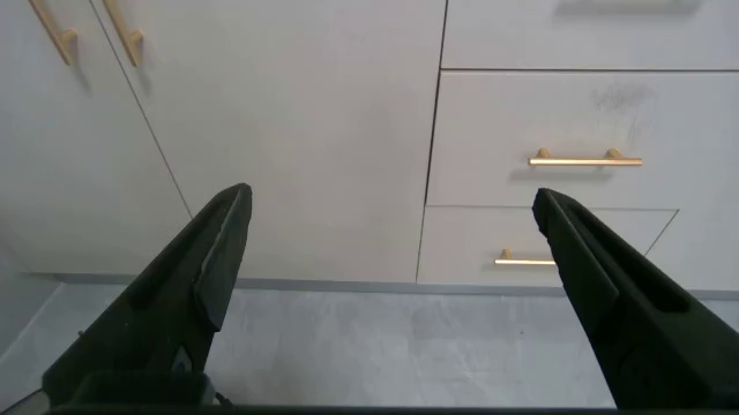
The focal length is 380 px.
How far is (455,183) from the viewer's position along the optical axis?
63.5 cm

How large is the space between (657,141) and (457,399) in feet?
1.726

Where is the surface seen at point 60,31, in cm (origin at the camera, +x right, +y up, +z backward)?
(-36.6, 20.9, -45.0)

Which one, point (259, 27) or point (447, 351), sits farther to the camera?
point (447, 351)

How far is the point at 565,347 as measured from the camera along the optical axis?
0.732 metres

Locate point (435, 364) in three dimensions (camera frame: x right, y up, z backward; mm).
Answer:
(125, -294, -703)

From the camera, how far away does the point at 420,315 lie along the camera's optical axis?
772mm

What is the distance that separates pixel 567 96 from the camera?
50.7 centimetres

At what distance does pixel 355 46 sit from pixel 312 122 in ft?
0.422

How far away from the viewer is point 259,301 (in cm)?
80.4

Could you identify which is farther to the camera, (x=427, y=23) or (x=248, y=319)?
(x=248, y=319)

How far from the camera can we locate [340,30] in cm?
45.4

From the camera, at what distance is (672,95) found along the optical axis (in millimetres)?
502

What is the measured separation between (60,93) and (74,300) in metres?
0.522

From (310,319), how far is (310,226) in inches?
7.86

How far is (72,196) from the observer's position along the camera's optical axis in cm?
65.6

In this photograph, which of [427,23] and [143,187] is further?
[143,187]

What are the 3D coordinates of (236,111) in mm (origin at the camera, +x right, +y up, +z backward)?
(-187, 136, -537)

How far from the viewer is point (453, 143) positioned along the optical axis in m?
0.573

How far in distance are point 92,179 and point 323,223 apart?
1.280 feet

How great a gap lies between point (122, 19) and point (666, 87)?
0.683 m
